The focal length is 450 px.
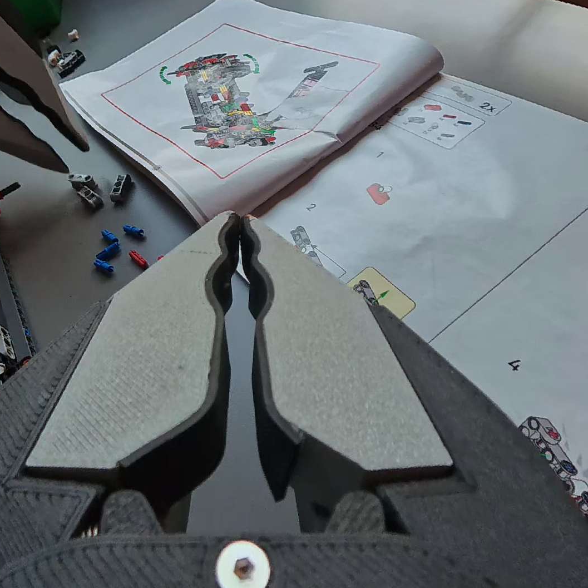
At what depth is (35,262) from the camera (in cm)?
27.0

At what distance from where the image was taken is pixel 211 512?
0.18m

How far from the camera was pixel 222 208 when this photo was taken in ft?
0.82

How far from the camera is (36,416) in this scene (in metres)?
0.07

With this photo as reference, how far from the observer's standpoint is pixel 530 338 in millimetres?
198

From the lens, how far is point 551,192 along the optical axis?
23.3 centimetres

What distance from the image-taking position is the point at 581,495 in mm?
168

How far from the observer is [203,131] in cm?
29.5

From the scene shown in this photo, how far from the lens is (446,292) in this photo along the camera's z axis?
0.21 metres

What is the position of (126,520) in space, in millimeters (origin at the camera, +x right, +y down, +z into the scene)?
(-22, 29, 57)
